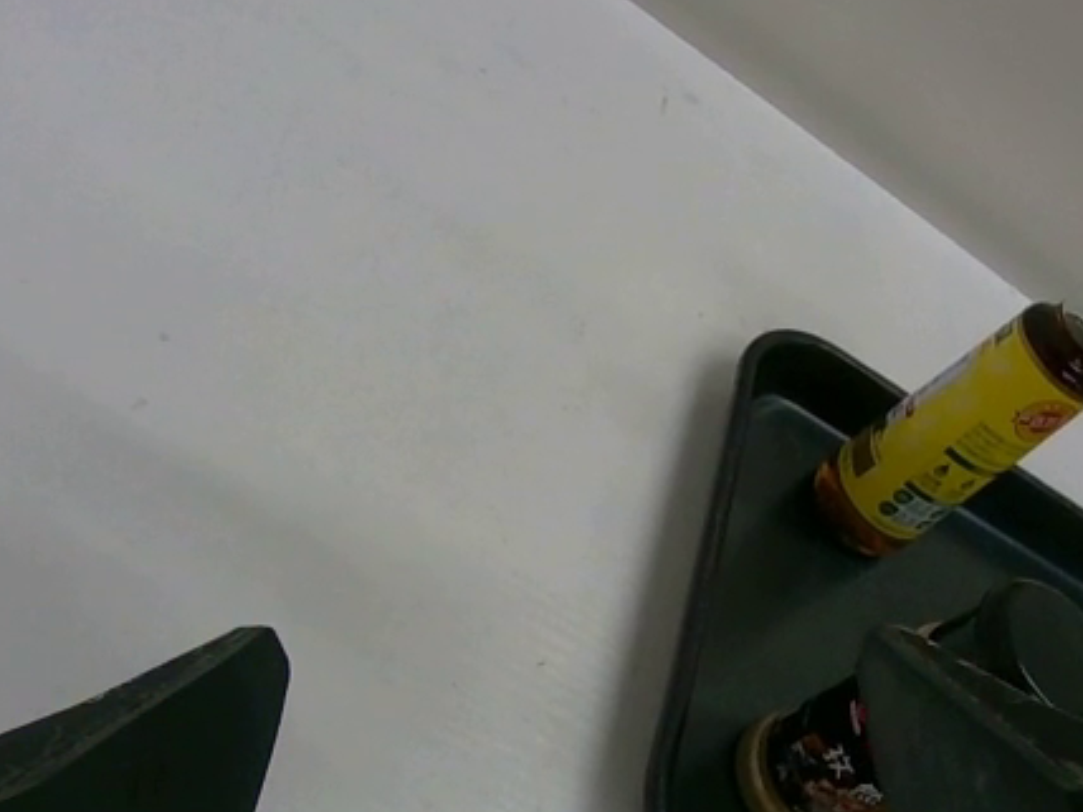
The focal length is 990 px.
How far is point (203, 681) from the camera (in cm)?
12.3
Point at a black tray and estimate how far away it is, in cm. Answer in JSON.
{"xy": [783, 608], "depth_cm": 34.5}
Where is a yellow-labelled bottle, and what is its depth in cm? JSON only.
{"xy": [967, 426], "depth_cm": 32.2}
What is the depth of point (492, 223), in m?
0.37
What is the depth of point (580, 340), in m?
0.36
